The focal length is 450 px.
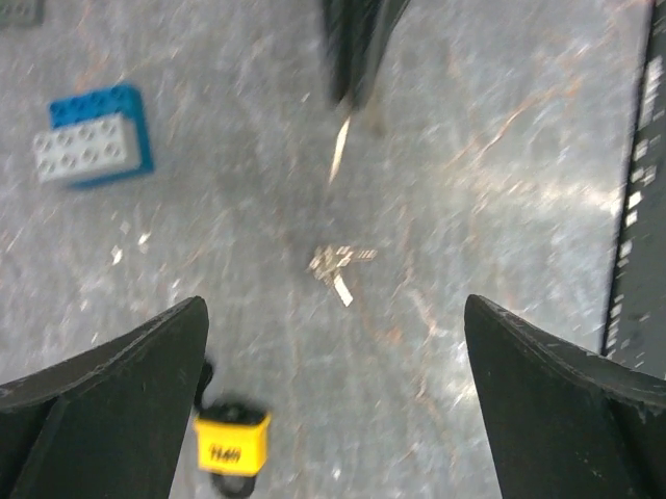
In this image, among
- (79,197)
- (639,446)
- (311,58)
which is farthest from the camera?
(79,197)

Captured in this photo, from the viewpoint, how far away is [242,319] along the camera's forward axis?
1.077ft

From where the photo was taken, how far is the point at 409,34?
1.042 feet

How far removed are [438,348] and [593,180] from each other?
0.154m

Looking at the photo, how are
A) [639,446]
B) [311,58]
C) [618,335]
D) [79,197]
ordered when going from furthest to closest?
[79,197] > [311,58] > [618,335] > [639,446]

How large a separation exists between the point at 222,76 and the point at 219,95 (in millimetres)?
14

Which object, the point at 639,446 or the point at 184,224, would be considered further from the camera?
the point at 184,224

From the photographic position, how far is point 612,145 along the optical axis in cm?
29.7

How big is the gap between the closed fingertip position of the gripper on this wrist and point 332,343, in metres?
0.176

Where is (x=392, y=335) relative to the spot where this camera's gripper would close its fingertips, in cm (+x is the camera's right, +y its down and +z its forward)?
(4.1, 4.1, 16.4)

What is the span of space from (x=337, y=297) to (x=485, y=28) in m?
0.215

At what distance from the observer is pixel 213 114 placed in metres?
0.336

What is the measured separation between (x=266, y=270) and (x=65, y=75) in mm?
224

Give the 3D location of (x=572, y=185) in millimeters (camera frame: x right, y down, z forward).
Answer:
(162, -43, 300)

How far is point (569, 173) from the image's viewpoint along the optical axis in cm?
30.0

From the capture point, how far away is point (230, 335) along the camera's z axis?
1.079 feet

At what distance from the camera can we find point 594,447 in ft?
0.240

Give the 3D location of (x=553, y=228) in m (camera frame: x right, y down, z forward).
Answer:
(0.149, -0.014, 0.301)

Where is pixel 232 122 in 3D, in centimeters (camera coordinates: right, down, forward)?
(-7.4, -9.4, 33.3)

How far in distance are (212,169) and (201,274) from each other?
0.078 m

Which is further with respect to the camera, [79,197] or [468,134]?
[79,197]

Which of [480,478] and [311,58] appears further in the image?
[311,58]

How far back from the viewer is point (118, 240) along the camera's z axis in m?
0.343

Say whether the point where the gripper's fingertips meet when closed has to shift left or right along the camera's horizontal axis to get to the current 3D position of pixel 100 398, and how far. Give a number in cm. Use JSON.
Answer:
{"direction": "left", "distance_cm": 4.4}

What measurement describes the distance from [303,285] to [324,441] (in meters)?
0.111

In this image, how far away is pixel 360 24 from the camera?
124mm

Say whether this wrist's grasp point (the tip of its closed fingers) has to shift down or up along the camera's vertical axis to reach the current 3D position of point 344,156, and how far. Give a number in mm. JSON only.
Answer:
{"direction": "up", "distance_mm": 85}
